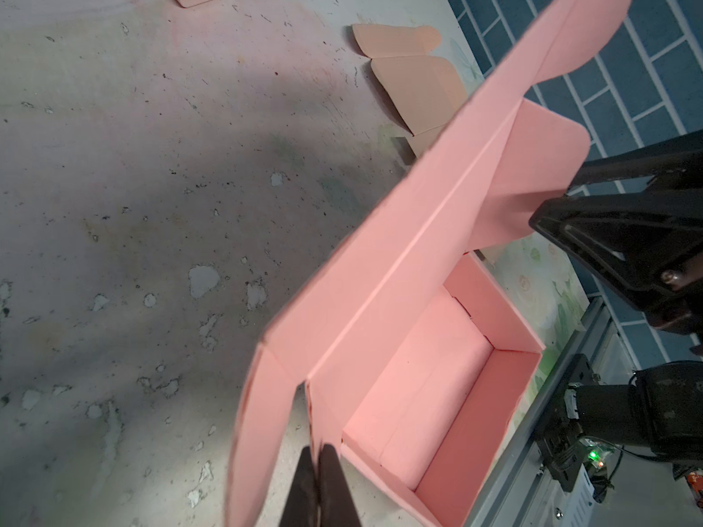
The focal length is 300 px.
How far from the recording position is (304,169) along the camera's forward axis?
10.36 inches

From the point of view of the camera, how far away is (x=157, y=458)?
13.5 cm

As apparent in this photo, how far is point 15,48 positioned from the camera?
15.6cm

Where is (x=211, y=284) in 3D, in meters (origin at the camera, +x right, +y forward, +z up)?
(-0.091, 0.181, -0.013)

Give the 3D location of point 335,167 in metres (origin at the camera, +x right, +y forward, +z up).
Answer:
(-0.018, 0.288, 0.083)

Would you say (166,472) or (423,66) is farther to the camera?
(423,66)

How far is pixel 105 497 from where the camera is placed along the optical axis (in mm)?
118

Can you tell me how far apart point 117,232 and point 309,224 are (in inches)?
5.26

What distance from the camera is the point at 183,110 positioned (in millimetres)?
209

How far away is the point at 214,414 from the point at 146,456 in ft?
0.120

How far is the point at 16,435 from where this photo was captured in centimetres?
10.7

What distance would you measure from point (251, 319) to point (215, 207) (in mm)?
78

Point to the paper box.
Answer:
[408,273]

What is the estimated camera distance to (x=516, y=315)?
0.276 meters

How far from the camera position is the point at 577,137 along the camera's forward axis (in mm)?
160

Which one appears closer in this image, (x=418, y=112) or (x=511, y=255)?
(x=418, y=112)

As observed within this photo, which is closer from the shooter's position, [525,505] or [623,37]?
[525,505]

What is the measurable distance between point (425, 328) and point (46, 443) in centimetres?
25.2
